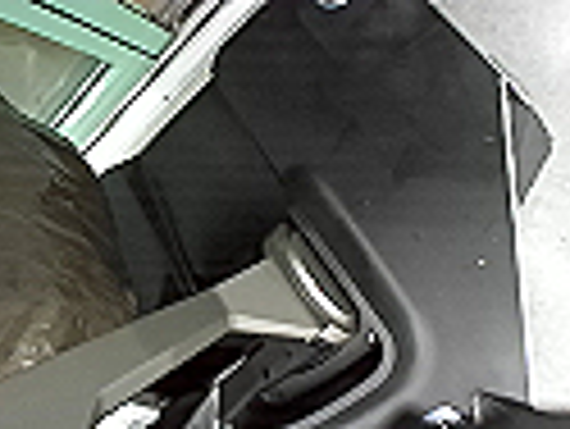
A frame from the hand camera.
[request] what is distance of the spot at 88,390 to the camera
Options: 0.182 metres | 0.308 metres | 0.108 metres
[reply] 0.182 metres
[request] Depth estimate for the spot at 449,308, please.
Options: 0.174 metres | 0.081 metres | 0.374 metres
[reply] 0.374 metres
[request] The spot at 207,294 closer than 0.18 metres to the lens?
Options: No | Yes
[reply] No
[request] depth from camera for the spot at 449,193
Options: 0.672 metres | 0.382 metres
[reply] 0.382 metres
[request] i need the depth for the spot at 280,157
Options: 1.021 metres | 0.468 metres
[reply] 0.468 metres
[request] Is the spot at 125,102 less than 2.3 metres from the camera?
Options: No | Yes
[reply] Yes
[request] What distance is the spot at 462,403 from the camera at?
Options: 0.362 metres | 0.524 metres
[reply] 0.362 metres
